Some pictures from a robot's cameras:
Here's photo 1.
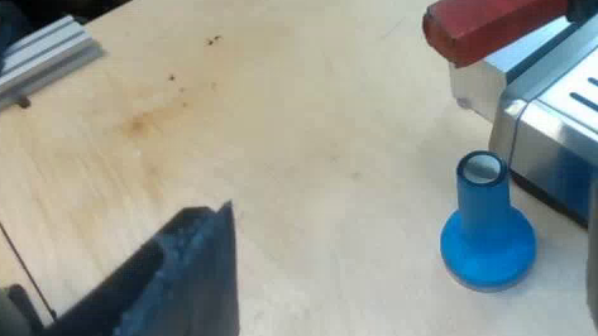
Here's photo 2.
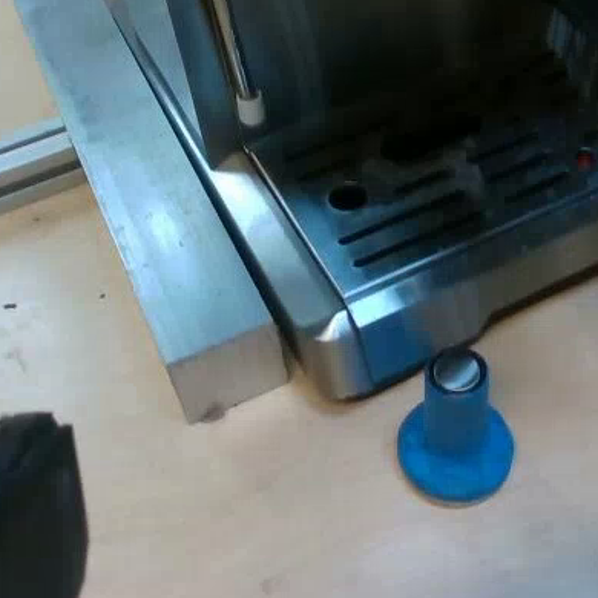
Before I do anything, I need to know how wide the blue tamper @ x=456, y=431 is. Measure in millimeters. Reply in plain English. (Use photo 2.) My estimate is 49 mm.
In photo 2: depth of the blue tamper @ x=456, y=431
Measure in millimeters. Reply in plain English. It's roughly 374 mm from the lens.
